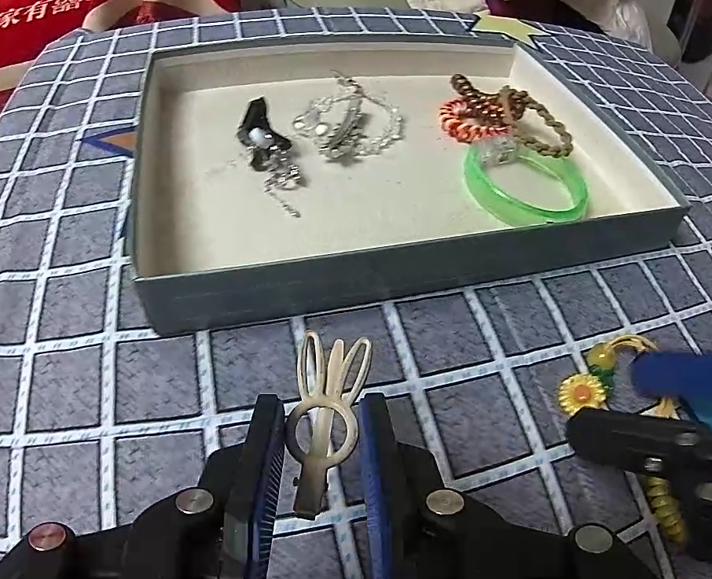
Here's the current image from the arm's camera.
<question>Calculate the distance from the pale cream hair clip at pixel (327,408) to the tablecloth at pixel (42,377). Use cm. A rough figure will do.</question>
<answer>approximately 13 centimeters</answer>
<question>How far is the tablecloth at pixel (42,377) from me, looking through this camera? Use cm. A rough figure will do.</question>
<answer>approximately 17 centimeters</answer>
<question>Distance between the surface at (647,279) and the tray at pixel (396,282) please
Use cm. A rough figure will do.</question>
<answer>approximately 15 centimeters</answer>
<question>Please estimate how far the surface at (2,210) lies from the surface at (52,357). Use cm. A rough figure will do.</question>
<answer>approximately 11 centimeters</answer>
